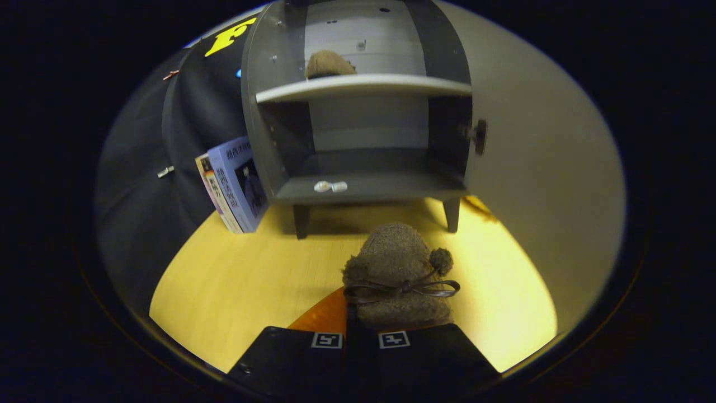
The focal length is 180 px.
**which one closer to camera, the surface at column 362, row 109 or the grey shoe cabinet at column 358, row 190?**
grey shoe cabinet at column 358, row 190

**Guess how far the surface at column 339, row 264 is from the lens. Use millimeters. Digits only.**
305

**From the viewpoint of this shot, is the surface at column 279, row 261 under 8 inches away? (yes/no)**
no

